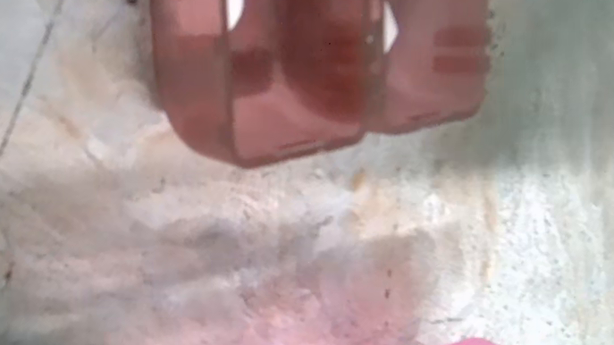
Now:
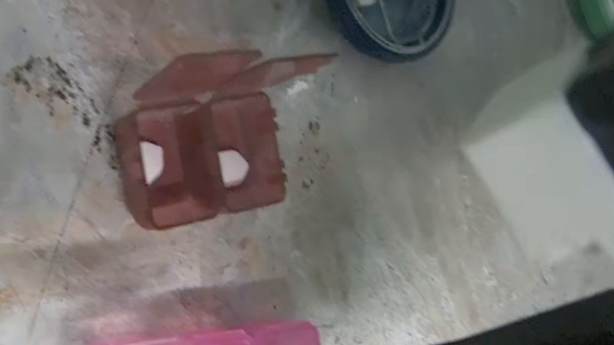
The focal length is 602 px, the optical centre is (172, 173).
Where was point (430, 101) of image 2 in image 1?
out of view
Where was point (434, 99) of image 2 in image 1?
out of view
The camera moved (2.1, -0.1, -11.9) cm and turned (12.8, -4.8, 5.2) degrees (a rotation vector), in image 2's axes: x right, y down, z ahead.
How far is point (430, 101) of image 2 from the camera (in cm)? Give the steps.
Match in image 1: out of view, so can't triangulate
Depth by eye: about 28.8 cm
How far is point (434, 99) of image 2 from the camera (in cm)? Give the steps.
Match in image 1: out of view, so can't triangulate
Depth by eye: about 28.9 cm
